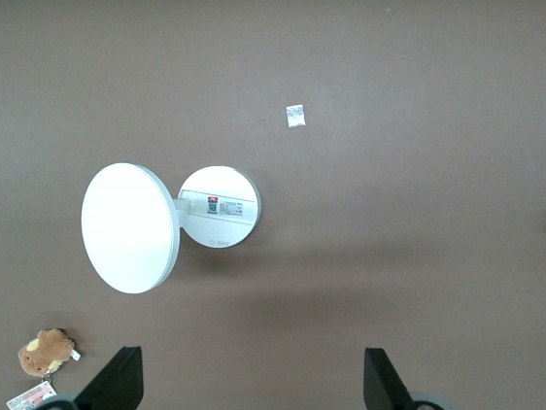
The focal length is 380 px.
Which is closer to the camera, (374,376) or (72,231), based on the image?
(374,376)

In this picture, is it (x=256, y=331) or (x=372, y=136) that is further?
(x=256, y=331)

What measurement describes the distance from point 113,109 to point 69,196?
0.501 ft

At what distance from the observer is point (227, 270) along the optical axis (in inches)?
22.69

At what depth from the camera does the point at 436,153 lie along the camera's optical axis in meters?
0.534

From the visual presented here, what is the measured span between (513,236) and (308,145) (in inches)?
12.80

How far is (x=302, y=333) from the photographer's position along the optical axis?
1.888 ft

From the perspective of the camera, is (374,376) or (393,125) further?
(393,125)

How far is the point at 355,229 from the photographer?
55.4 cm

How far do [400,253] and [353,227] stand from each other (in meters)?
0.080

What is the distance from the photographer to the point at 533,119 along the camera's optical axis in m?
0.519

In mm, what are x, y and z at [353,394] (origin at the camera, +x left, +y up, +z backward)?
(-125, -297, -577)

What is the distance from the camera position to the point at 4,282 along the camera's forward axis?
61.0cm

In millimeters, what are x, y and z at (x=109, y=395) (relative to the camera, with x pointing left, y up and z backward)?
(53, -62, -120)

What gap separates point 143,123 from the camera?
56.7 centimetres

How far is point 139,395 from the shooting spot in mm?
149

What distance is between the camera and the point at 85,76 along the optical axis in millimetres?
568

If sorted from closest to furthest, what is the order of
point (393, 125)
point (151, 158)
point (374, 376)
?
1. point (374, 376)
2. point (393, 125)
3. point (151, 158)

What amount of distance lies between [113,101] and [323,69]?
314 mm

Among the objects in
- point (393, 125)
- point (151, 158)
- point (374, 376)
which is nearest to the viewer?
point (374, 376)

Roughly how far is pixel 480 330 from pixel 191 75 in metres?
0.572

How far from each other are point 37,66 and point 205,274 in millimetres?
404

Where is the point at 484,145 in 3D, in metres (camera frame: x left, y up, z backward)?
(-0.299, 0.085, -0.528)
